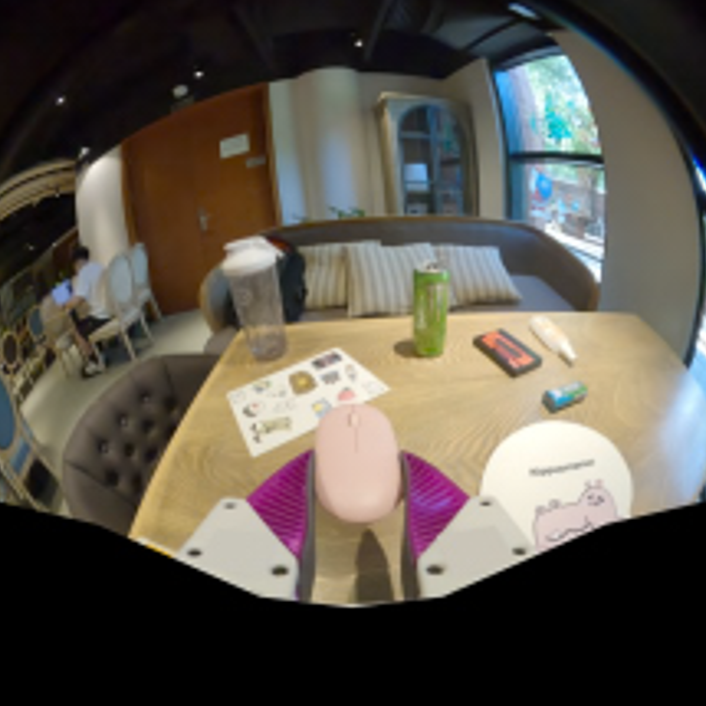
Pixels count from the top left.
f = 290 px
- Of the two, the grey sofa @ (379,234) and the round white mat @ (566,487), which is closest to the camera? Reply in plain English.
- The round white mat is the nearer one.
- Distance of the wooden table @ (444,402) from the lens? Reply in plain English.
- Close to 382 mm.
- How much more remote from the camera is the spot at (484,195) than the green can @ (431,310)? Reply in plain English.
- That's about 1734 mm.
